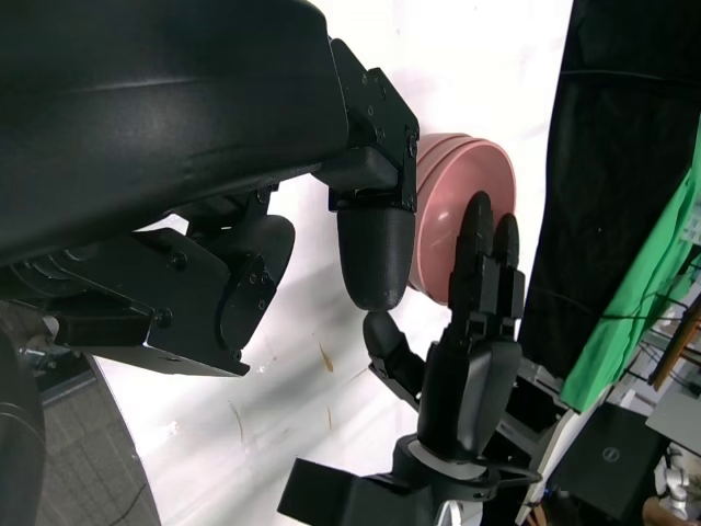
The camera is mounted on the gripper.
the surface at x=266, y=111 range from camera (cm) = 7.2
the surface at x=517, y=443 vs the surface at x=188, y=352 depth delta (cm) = 131.3
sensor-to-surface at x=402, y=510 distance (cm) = 24.2
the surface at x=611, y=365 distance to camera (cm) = 107.7
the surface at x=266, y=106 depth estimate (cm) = 7.2
